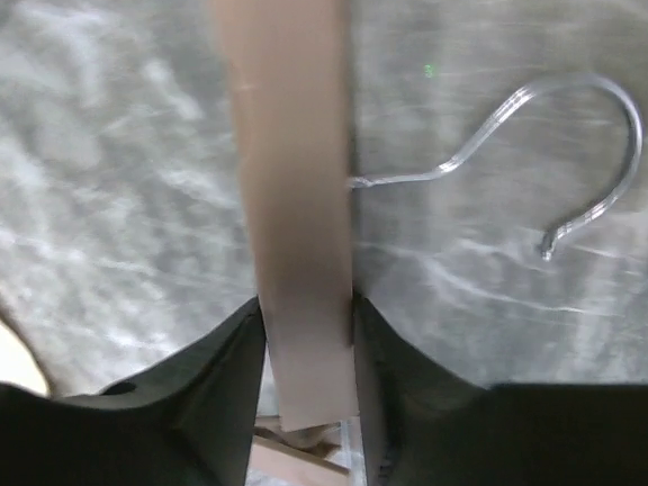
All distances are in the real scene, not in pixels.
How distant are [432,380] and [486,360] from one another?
0.096 metres

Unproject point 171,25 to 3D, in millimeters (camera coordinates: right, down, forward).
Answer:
(-36, -52, 105)

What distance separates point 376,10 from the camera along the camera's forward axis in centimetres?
10.3

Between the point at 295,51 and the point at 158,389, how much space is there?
0.079 m

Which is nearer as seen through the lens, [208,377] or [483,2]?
[208,377]

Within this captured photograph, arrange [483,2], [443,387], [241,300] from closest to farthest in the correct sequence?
[443,387], [483,2], [241,300]

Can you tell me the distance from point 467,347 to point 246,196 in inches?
3.79

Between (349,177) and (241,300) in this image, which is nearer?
(349,177)

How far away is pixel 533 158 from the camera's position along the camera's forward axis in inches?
4.77

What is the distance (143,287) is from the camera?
0.481ft

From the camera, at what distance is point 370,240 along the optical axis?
5.35 inches

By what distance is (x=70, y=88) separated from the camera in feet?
0.370

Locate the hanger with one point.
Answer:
(293, 186)

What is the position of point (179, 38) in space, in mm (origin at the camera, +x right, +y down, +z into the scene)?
(-35, -49, 106)

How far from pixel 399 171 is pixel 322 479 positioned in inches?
4.81

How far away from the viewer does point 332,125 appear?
0.114 m

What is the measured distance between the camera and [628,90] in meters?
0.111

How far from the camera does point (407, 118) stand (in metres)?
0.116
